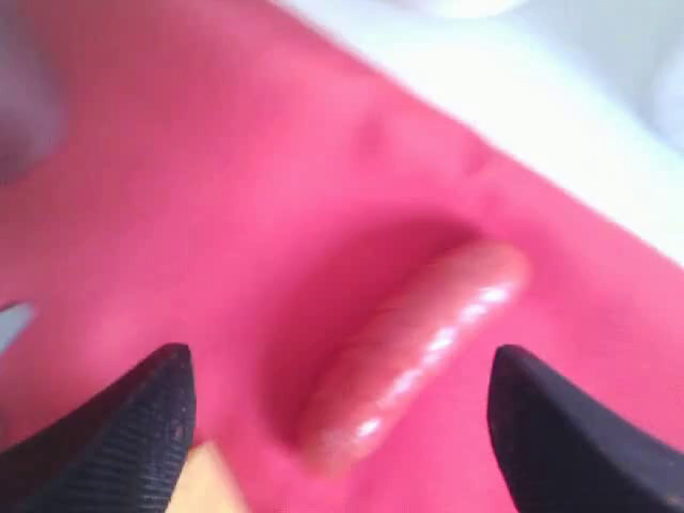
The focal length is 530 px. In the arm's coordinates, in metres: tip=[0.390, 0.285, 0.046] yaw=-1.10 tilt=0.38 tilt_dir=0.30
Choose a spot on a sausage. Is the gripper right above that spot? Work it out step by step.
Sausage: pixel (413, 346)
Where the gripper would land: (328, 335)
Gap right in the image: about 0.025 m
Gap up in the image: about 0.000 m
Image right, in the arm's axes = (cos(yaw), sin(yaw)) = (cos(-1.10), sin(-1.10)) = (0.454, -0.891)
Image up, in the arm's axes = (-sin(yaw), cos(yaw)) = (0.891, 0.454)
Move = gap right * image right + gap up * image up = 0.025 * (0.454, -0.891) + 0.000 * (0.891, 0.454) = (0.011, -0.022) m
Target = tip + move = (0.390, 0.285) + (0.011, -0.022) = (0.401, 0.263) m
Distance to move = sqrt(0.011^2 + (-0.022)^2) = 0.025 m
Lined up (within 0.02 m)? 0.025 >= 0.02, so no
